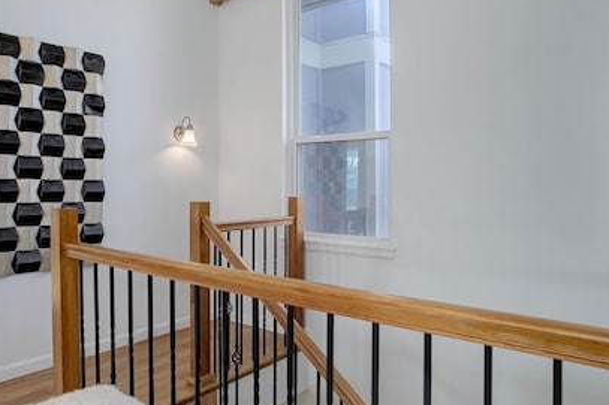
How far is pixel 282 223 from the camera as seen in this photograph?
311 centimetres

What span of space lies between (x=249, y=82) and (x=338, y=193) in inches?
47.7

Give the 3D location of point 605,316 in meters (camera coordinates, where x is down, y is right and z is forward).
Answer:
(0.55, 1.46, 2.48)

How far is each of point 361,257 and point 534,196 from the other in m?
1.11

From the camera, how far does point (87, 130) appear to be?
2915 mm

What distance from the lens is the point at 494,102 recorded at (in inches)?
107

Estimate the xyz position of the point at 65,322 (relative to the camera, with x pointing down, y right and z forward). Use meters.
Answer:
(0.47, -0.95, 1.75)

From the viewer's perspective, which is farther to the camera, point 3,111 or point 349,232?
point 349,232

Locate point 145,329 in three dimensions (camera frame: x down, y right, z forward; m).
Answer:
(0.95, -1.19, 3.38)

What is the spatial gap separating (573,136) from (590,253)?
0.59 m

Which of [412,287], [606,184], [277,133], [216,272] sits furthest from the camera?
[277,133]

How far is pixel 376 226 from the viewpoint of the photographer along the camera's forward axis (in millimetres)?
3219

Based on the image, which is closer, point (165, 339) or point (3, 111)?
point (3, 111)

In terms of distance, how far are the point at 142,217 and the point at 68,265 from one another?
1665 mm

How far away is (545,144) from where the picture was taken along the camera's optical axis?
2586mm

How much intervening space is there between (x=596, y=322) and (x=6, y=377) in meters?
3.21

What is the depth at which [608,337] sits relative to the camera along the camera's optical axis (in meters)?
0.87

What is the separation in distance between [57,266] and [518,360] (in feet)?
7.81

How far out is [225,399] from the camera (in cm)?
145

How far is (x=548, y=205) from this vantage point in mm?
2587

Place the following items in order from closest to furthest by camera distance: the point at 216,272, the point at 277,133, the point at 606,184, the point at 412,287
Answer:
the point at 216,272 < the point at 606,184 < the point at 412,287 < the point at 277,133

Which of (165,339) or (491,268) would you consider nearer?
(491,268)

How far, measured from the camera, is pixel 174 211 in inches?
141
